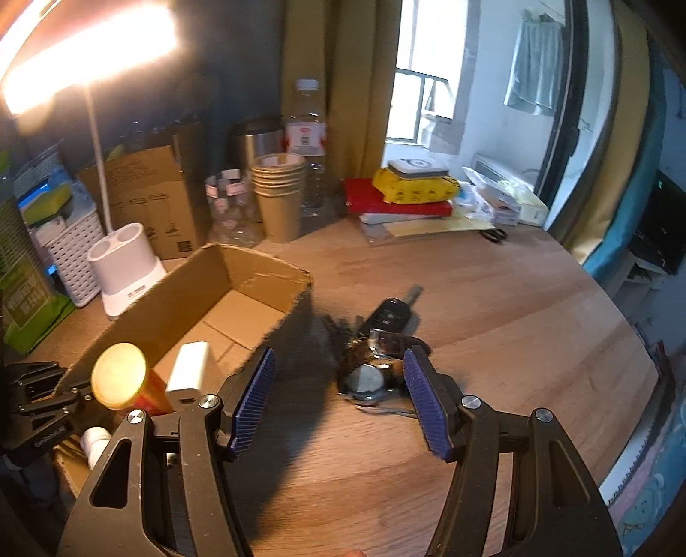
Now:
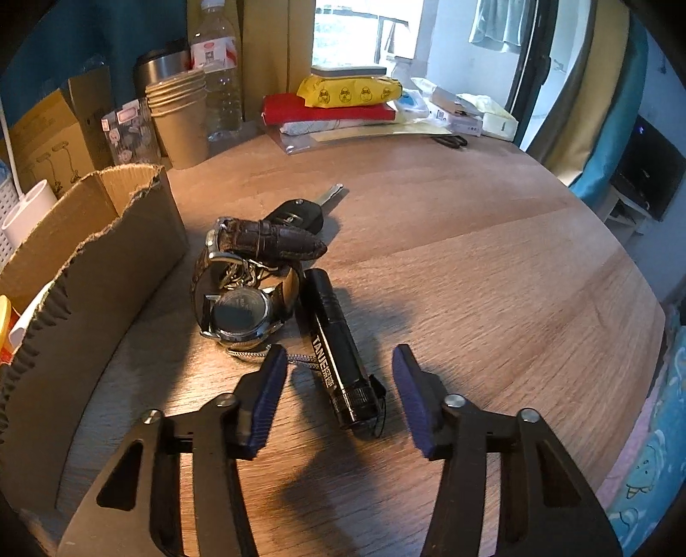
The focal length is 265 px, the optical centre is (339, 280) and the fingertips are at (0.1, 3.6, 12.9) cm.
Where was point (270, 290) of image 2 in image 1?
[384, 367]
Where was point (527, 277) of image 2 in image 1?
[542, 355]
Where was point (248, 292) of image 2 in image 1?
[369, 368]
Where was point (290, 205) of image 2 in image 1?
[388, 304]
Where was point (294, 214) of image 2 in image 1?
[392, 311]
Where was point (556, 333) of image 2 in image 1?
[556, 396]
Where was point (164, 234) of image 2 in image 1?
[304, 321]
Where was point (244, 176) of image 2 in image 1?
[339, 264]
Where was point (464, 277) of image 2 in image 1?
[500, 358]
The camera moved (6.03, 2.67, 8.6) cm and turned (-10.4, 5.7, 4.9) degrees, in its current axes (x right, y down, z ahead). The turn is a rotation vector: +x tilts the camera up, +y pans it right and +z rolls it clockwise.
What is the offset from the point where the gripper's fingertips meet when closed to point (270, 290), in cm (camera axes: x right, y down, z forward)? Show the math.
Match in image 1: (384, 367)
Lens distortion: small
With the camera's turn undone = (384, 367) rotated by (10.4, -5.7, -4.9) degrees = (361, 313)
Shift in x = 361 - 270 = 91 px
Pixels from centre = 361 - 339 = 22 px
Depth = (focal length * move right - pixels from centre * move ahead) / shift = (265 * 6.03 - 22 * 8.6) / 91 = (1597.95 - 189.2) / 91 = 1408.75 / 91 = 15.5 cm
Right of the camera = (x - centre x) * depth / focal length = (270 - 339) * 15.5 / 265 = -4.0 cm
Down from the camera = (y - centre y) * depth / focal length = (290 - 280) * 15.5 / 265 = 0.6 cm
From the fingertips = (right, down, depth) - fingertips = (-4.0, 0.6, 15.5) - (0.1, 3.6, 12.9) = (-4.1, -3.0, 2.6) cm
If I closed now, would that point be between the fingertips? no
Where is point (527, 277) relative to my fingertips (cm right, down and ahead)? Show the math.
Match in image 1: (542, 355)
Lens distortion: too large to triangulate
Depth by eye ~ 17.6 cm
Right of the camera ~ 15.4 cm
Down from the camera ~ -0.3 cm
From the fingertips = (right, down, depth) - fingertips = (15.4, -0.3, 17.6) - (0.1, 3.6, 12.9) = (15.3, -3.9, 4.7) cm
If I closed now, would that point be between the fingertips? no
